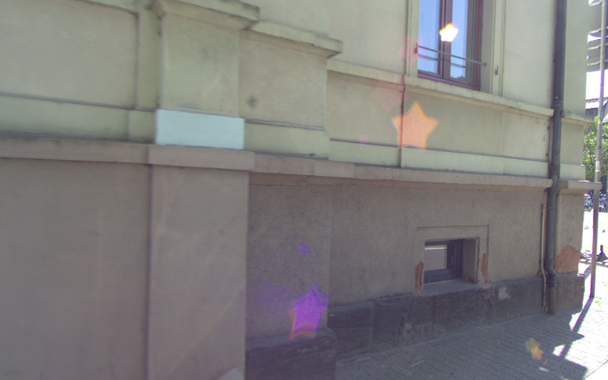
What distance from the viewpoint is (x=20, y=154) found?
1894 mm

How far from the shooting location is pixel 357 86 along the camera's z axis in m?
3.49

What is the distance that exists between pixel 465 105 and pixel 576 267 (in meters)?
5.68

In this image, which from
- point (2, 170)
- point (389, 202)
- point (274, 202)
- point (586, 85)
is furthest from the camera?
point (586, 85)

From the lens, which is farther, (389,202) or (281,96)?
(389,202)

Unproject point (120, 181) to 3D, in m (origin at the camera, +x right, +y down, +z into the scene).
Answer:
(-0.90, -0.04, 2.11)

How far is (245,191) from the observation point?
2.53 meters

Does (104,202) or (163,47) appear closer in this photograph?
(104,202)

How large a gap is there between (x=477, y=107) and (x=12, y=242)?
12.9 feet

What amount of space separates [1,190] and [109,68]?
0.78 metres

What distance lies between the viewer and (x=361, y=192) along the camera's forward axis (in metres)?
3.47

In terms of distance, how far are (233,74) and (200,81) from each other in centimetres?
29

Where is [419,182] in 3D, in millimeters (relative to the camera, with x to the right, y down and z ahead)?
(1083, -64, 3763)

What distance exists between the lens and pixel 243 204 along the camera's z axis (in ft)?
8.33

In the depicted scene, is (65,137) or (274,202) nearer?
(65,137)

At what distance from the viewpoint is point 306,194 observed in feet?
8.98

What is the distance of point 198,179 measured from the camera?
7.43 feet

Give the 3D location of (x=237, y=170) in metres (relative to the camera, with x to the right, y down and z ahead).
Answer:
(-0.37, -0.11, 2.36)

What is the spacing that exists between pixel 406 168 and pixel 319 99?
1.14 meters

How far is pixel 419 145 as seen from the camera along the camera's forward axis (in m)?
3.79

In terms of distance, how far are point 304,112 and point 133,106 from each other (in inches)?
41.7

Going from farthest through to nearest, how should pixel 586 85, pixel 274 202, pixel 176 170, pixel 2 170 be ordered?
pixel 586 85 > pixel 274 202 > pixel 176 170 > pixel 2 170

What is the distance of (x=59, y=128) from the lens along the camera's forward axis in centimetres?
211
